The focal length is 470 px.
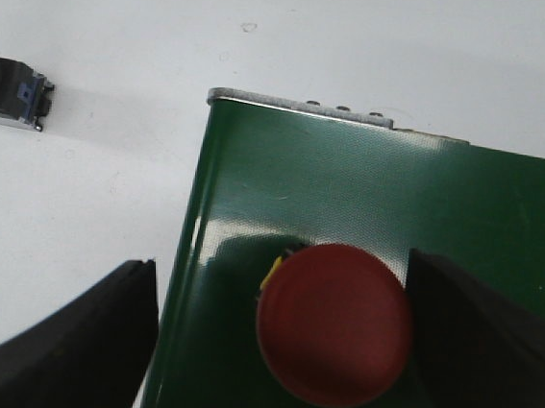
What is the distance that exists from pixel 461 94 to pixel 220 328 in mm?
192

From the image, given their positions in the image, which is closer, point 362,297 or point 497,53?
point 362,297

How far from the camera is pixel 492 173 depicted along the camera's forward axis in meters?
0.197

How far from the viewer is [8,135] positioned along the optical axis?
0.275 metres

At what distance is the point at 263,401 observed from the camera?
188 millimetres

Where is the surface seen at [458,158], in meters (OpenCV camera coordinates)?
(0.078, -0.019, 0.198)

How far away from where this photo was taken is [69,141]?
0.898 ft

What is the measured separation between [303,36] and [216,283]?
16.3 cm

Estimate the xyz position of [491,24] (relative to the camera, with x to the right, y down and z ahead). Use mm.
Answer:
(132, -108, 279)

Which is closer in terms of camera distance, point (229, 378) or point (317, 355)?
point (317, 355)

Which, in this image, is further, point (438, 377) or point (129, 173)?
point (129, 173)

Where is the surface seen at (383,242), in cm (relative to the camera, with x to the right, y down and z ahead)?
(4.6, 1.6, 19.5)

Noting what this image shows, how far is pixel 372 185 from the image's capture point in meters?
0.197

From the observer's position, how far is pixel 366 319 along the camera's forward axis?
0.347ft

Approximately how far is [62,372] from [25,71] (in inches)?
8.55

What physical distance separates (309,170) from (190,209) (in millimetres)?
53

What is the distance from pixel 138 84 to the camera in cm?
27.7

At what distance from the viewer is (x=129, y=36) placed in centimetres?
28.1

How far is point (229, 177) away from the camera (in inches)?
7.81

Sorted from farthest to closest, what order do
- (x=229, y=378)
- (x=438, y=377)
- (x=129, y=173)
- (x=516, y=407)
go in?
(x=129, y=173) → (x=229, y=378) → (x=438, y=377) → (x=516, y=407)

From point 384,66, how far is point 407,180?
107 mm

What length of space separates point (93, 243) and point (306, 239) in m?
0.133

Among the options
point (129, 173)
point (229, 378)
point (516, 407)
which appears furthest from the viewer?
point (129, 173)
